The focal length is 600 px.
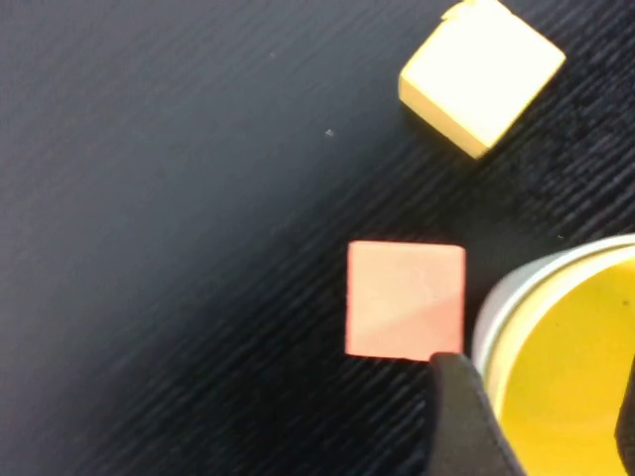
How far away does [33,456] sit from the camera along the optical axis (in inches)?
10.59

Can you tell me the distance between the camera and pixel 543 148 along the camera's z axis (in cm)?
24.2

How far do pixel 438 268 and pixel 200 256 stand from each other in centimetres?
11.0

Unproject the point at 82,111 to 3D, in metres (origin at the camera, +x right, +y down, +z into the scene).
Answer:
(-0.107, -0.060, 0.275)

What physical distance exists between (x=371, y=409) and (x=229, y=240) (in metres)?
0.092

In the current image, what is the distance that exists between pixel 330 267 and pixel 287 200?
1.32 inches

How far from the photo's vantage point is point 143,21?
27.3 cm

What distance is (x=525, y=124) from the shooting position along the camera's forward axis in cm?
24.4

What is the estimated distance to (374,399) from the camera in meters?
0.244

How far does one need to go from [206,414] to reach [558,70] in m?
0.201

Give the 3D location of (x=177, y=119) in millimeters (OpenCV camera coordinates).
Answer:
(-63, -55, 269)

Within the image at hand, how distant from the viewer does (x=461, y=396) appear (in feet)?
0.307

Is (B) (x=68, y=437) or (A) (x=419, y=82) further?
(B) (x=68, y=437)

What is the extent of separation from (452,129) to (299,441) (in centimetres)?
13.9

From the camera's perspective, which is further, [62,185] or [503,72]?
[62,185]

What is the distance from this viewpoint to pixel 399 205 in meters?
0.248

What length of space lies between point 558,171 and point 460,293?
80 mm

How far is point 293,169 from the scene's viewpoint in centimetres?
25.5

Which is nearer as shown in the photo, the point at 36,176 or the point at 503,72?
the point at 503,72

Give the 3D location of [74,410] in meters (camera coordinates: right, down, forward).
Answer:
(-0.107, 0.073, 0.266)

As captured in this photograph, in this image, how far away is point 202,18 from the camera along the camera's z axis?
10.62 inches
